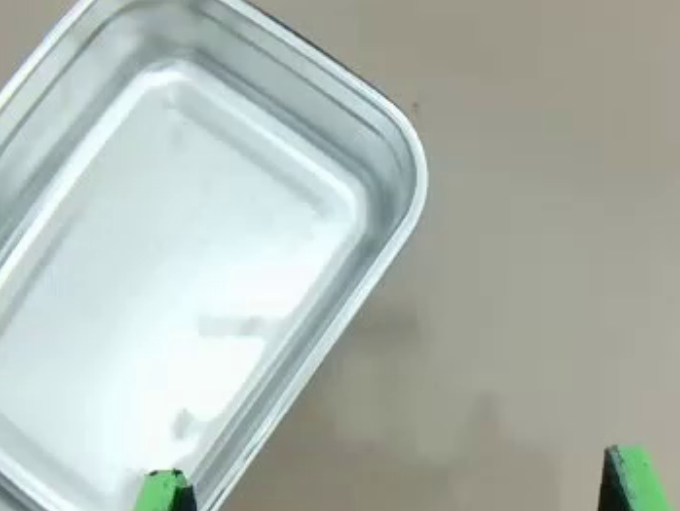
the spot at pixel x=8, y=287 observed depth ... 243 mm
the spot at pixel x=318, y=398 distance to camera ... 245 mm
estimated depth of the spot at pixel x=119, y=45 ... 248 mm
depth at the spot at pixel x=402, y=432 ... 245 mm
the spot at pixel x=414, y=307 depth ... 253 mm
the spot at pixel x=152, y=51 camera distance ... 261 mm
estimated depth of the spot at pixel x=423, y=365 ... 250 mm
